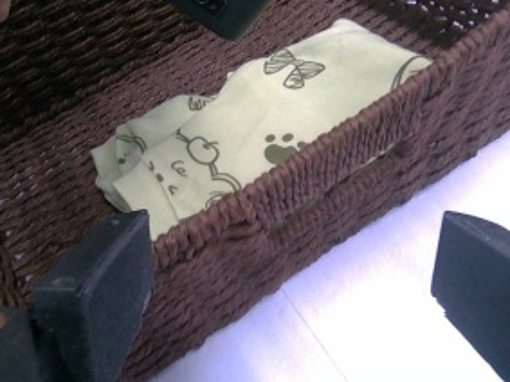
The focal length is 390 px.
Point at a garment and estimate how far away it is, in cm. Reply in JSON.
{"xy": [200, 150], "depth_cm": 25.0}
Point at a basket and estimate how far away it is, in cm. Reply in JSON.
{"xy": [6, 96], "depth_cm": 31.4}
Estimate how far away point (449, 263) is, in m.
0.092
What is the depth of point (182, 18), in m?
0.350
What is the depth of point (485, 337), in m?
0.081
